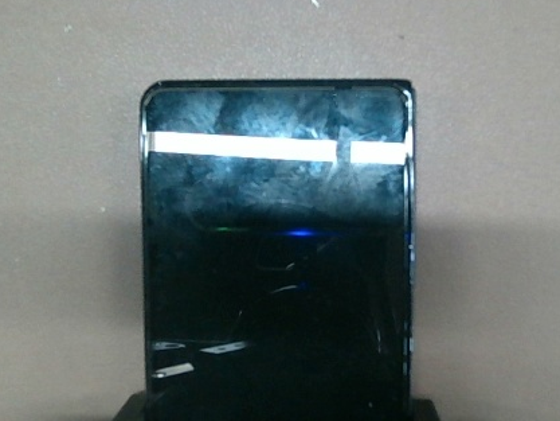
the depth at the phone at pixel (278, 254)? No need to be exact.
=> 5 inches
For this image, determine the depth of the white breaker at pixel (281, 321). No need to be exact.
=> not in the image
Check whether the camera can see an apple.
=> no
